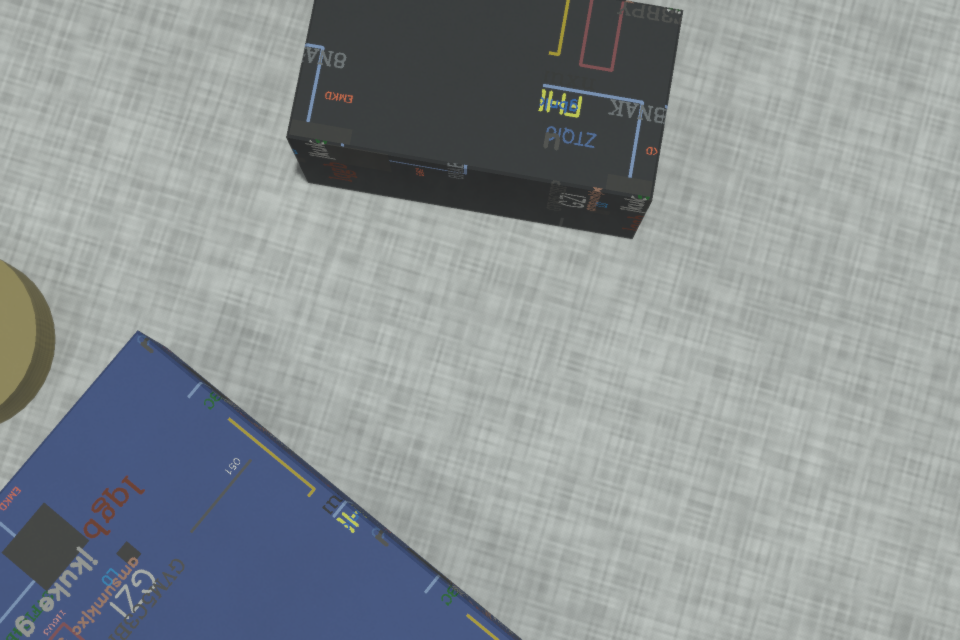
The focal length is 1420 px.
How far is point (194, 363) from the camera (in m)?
0.428
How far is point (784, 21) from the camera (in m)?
0.445
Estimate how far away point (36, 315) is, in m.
0.413
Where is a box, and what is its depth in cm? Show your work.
Position in the image: (490, 105)
Opposite edges: (301, 65), (664, 125)
Size in pixels = √((664 - 301)² + (125 - 65)²) = 368 px
Physical size ≈ 10.1 cm
Depth = focal length · physical size / size in pixels = 1420 · 10.1 / 368 = 39.0 cm
